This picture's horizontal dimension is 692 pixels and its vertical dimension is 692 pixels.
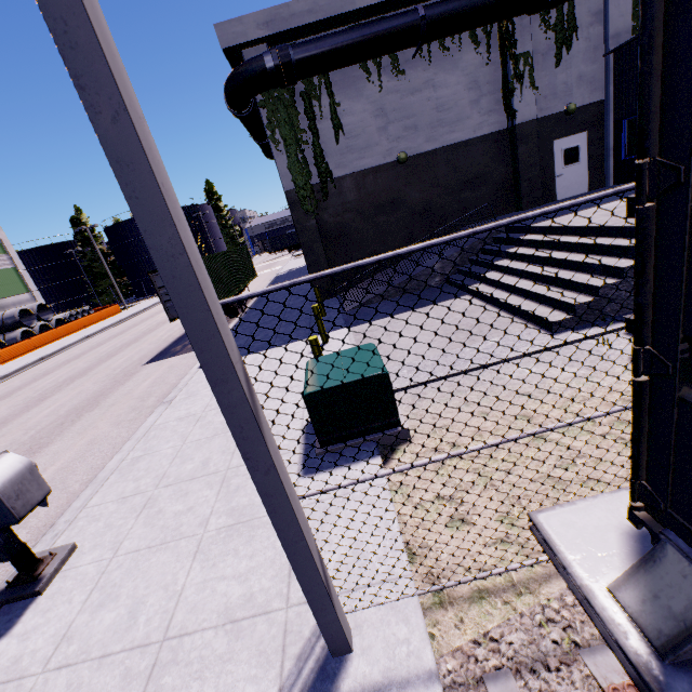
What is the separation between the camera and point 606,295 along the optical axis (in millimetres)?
7047

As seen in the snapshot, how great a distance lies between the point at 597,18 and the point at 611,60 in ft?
5.26

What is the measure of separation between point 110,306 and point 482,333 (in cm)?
4321

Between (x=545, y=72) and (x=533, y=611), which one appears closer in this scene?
(x=533, y=611)

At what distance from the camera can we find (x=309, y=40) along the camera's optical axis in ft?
40.2

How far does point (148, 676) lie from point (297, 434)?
11.4 feet

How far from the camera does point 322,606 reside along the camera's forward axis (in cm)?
264

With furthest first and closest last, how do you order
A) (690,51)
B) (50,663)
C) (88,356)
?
(88,356) → (50,663) → (690,51)

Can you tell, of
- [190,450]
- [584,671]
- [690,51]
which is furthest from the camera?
[190,450]

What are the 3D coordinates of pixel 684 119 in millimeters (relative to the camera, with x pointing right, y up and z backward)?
(1029, 688, -1051)

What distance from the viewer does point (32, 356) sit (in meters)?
25.4

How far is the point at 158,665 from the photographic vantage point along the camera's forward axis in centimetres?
316

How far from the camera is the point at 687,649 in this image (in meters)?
1.24

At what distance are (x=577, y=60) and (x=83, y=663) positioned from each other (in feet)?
71.2

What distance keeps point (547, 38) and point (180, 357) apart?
19631 millimetres

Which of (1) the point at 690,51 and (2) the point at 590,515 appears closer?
(1) the point at 690,51

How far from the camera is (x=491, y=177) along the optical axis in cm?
1549

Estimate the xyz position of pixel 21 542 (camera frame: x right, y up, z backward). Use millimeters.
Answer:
(-4185, -2528, -4457)

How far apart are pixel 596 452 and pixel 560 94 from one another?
16.6m

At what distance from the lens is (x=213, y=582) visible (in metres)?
3.81

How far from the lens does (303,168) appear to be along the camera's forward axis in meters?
14.2

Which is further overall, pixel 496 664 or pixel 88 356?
pixel 88 356

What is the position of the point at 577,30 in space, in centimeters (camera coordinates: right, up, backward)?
(917, 1246, -1368)
